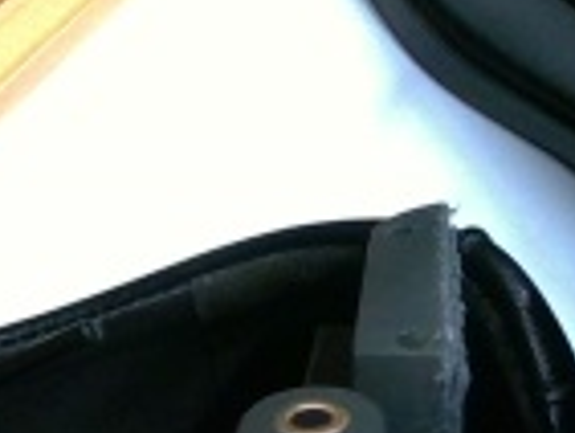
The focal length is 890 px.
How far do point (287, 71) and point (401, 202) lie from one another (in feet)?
0.175

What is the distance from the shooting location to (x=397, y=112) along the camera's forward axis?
0.818 feet

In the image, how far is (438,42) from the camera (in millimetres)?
245

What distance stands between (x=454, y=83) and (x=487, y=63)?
0.015 metres

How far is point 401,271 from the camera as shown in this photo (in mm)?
92

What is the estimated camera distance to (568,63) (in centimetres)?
20.8

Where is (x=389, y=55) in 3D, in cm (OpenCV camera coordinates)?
(3.1, -4.8, 26.1)

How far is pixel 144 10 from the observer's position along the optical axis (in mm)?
267

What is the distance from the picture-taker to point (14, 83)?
0.244 meters

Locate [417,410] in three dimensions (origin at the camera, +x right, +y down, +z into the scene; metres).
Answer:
(0.011, 0.017, 0.076)

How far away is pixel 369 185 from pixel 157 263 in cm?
5.7

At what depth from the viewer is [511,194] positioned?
0.767 feet

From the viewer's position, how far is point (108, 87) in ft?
0.824

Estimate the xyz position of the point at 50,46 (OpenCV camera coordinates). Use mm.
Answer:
(-61, -45, 251)

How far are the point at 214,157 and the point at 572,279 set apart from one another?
0.324ft

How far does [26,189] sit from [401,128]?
98mm

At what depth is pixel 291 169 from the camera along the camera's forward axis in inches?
9.34
